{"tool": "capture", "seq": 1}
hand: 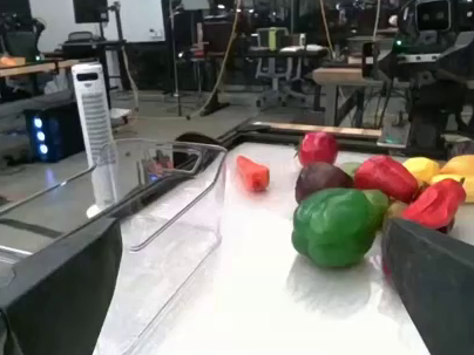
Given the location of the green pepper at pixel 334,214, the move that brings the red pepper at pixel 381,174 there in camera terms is 9.8 centimeters to the left, 3.8 centimeters down and 12.1 centimeters back.
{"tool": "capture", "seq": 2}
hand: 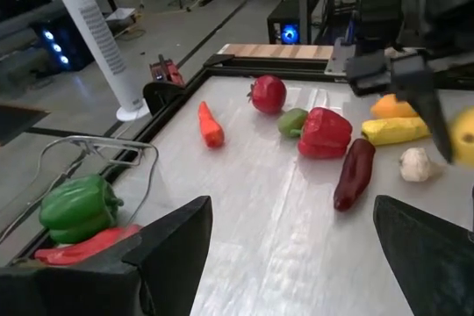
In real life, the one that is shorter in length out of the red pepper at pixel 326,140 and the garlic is the garlic.
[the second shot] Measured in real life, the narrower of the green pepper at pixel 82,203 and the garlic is the garlic.
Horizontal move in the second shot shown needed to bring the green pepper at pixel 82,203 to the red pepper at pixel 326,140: right.
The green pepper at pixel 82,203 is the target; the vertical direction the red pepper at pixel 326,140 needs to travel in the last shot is down.
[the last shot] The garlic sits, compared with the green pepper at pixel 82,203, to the right in the photo.
